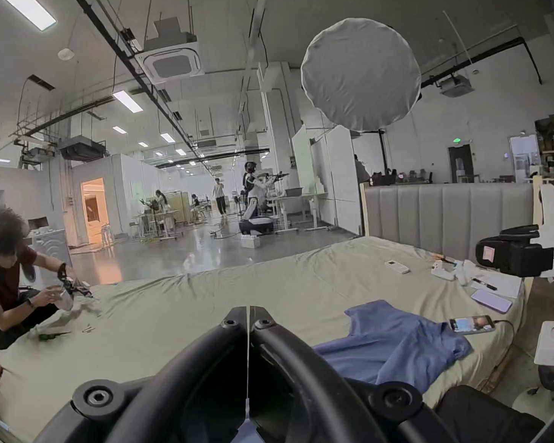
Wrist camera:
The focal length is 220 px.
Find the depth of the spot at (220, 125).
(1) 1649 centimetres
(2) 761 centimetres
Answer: (2) 761 centimetres
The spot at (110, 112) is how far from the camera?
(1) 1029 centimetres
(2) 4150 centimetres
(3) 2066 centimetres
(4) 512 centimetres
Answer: (4) 512 centimetres
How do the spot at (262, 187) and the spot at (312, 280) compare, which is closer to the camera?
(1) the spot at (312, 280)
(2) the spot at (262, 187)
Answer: (1) the spot at (312, 280)
